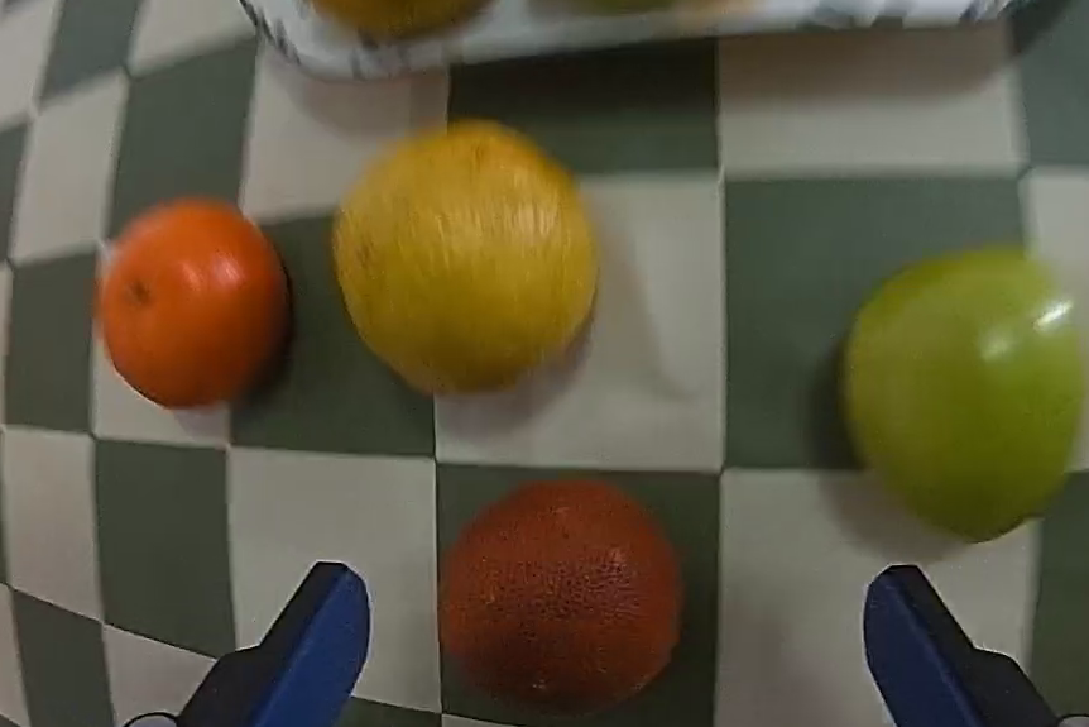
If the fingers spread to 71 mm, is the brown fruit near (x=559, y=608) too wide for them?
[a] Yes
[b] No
b
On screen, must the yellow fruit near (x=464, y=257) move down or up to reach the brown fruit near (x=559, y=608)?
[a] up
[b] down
b
